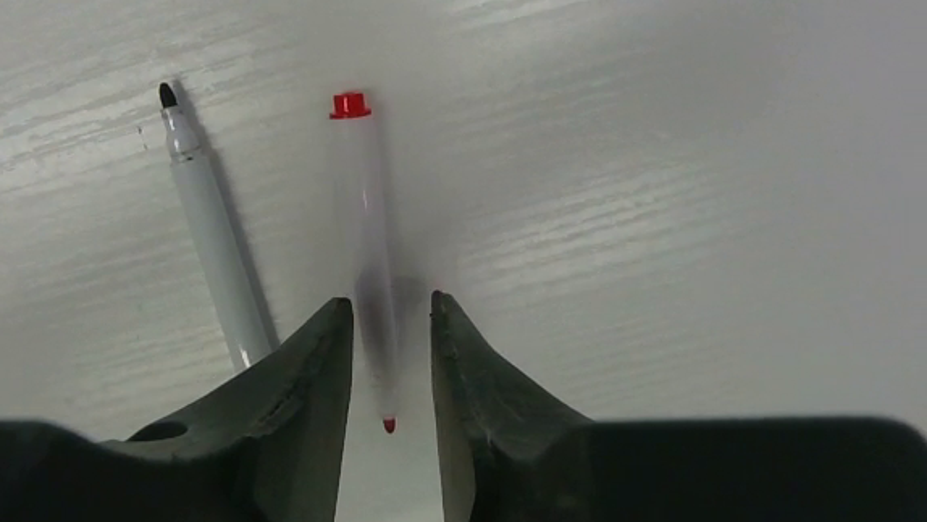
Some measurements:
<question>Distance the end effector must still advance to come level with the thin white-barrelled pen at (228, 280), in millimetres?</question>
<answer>8 millimetres</answer>
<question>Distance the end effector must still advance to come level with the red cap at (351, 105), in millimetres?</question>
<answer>33 millimetres</answer>
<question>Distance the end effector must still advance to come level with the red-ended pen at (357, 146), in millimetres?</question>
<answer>30 millimetres</answer>
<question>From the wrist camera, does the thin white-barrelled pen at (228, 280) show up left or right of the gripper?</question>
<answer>Left</answer>
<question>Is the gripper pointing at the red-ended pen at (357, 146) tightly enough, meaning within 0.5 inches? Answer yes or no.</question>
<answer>No</answer>
